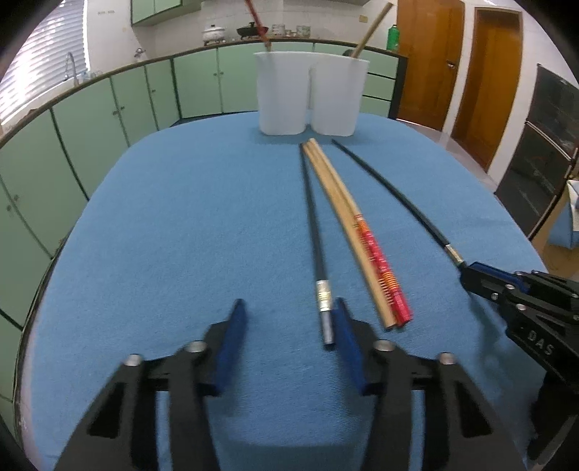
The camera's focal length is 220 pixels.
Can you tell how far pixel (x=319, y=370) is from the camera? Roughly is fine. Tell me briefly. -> About 104 mm from the camera.
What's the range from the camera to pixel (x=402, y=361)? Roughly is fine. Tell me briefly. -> 65 mm.
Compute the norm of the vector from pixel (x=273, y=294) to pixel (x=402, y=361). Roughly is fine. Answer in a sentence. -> I'd say 86 mm.
